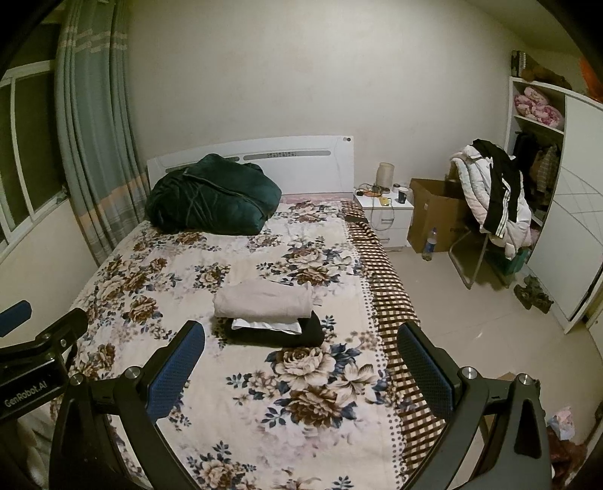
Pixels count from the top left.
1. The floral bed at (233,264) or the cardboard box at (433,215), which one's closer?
floral bed
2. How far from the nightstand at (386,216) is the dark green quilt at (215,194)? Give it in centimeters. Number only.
113
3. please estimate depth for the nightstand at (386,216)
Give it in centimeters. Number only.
152
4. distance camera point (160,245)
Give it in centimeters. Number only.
113
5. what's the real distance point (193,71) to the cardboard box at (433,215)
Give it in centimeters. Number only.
204
